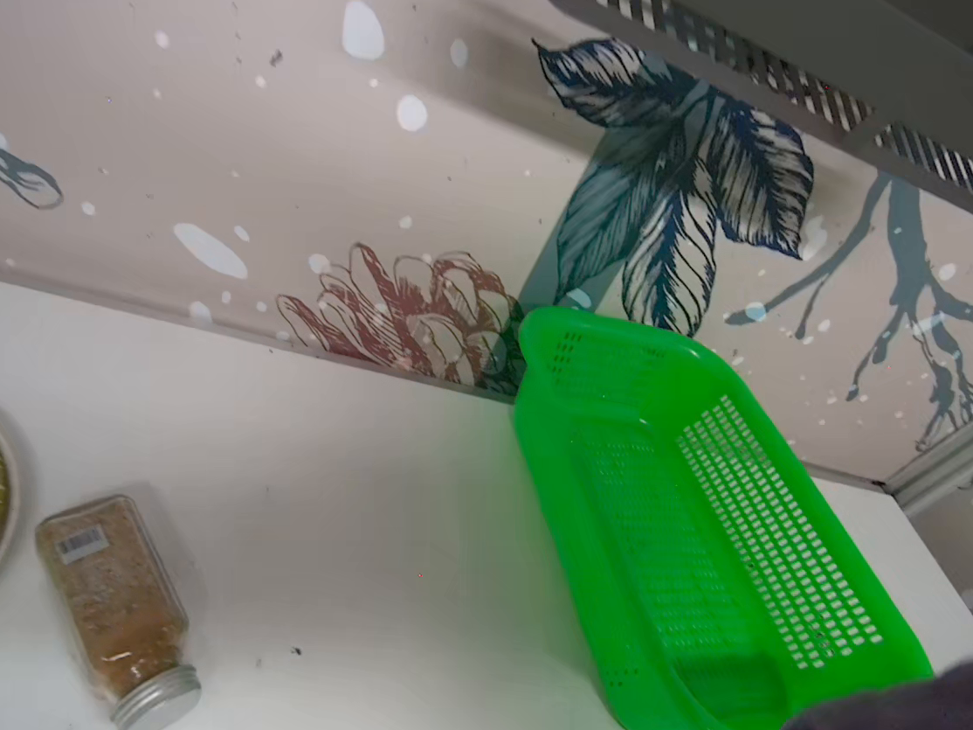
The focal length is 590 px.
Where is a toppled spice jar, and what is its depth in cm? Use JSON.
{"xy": [94, 542], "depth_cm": 31.0}
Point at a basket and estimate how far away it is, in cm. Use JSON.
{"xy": [741, 618], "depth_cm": 53.0}
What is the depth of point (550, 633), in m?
0.450
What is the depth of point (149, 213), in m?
0.474
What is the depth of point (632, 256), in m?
0.552
